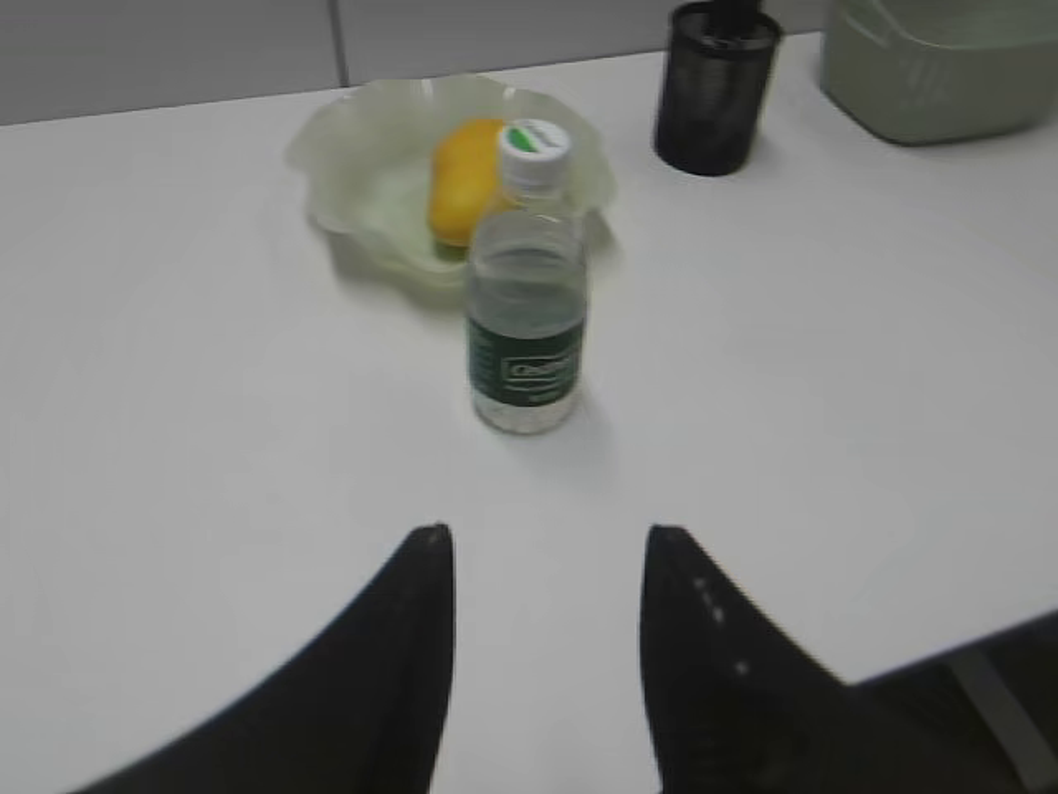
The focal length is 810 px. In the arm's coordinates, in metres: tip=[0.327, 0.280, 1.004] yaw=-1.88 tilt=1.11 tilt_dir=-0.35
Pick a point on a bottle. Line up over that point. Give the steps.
Bottle: at (524, 290)
Going straight down, the gripper lands: below the picture
Gap right in the picture ≈ 0.006 m
Gap up in the picture ≈ 0.222 m
Picture right, in the arm's axes = (cos(yaw), sin(yaw)) = (cos(-1.88), sin(-1.88)) = (-0.304, -0.953)
Picture up, in the arm's axes = (-sin(yaw), cos(yaw)) = (0.953, -0.304)
Move = gap right * picture right + gap up * picture up = 0.006 * (-0.304, -0.953) + 0.222 * (0.953, -0.304) = (0.210, -0.073) m
Goal = tip + move = (0.327, 0.280) + (0.210, -0.073) = (0.537, 0.207) m
Length of the move = sqrt(0.210^2 + (-0.073)^2) = 0.222 m
Lined up to begin with (within 0.02 m)? 0.222 >= 0.02, so no
